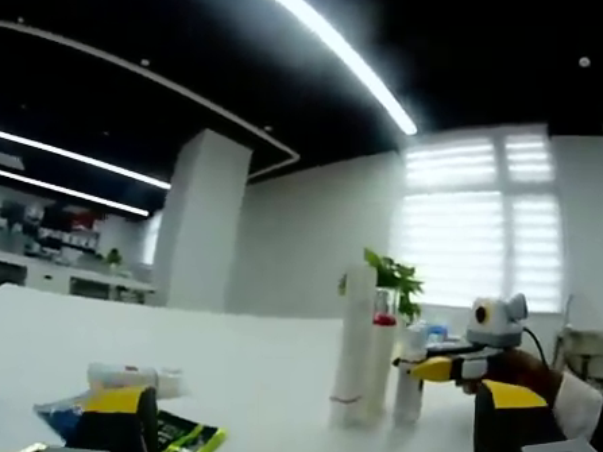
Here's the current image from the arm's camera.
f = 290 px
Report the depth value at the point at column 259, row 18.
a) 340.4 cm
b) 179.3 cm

b

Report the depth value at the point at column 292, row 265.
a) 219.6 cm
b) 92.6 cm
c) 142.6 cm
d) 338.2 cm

d

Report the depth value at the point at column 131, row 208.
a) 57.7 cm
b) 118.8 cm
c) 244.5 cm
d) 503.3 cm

d

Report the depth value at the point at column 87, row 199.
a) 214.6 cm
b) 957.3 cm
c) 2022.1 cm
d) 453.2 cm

d

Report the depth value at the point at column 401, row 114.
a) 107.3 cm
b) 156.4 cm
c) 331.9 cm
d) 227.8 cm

d

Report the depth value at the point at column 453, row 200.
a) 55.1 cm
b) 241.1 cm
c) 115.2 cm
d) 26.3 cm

b

